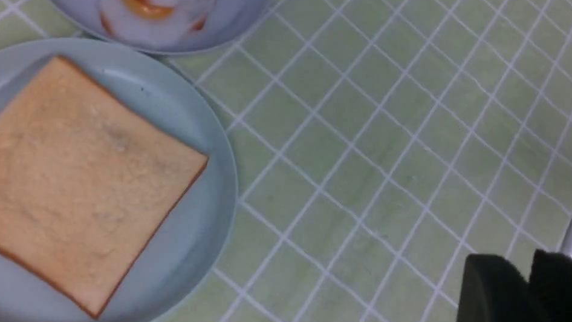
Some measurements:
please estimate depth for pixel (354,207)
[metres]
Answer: Roughly 0.413 metres from the viewpoint.
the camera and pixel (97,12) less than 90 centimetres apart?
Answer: Yes.
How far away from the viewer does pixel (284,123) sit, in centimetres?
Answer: Maybe 41.8 centimetres.
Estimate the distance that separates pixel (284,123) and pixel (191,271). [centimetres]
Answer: 13.4 centimetres or so.
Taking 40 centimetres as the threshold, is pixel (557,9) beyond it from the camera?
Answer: Yes.
